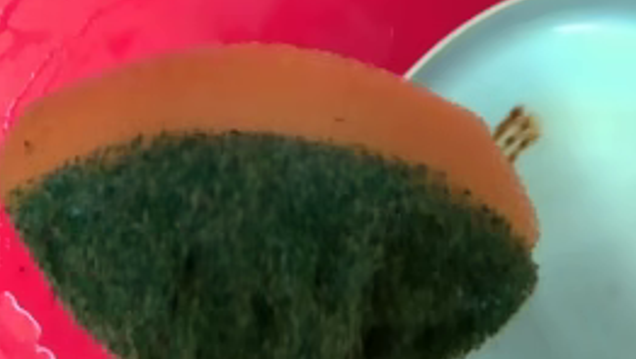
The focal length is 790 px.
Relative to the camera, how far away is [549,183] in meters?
0.239

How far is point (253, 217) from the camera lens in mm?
73

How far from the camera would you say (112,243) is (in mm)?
75

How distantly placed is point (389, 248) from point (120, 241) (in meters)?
0.026

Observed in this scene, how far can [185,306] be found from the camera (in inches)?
2.91

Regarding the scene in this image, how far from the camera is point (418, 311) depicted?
0.081 metres

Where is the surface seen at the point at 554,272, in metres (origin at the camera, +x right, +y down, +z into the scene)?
(0.070, 0.027, 0.243)

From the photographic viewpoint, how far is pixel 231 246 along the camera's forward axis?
73mm

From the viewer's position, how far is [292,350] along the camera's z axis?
0.241ft

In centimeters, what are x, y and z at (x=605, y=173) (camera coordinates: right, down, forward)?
(8.6, -0.2, 24.3)

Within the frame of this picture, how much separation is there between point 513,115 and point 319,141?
0.168 m

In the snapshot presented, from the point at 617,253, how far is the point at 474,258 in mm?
183

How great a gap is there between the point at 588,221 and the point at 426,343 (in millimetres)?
176

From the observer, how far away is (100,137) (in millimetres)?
77

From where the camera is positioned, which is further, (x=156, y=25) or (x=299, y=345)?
(x=156, y=25)

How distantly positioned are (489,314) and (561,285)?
16.9 centimetres

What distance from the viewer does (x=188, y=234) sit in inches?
2.90

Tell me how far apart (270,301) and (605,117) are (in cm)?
19.2

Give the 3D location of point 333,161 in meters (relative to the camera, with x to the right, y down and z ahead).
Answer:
(0.001, -0.002, 0.074)
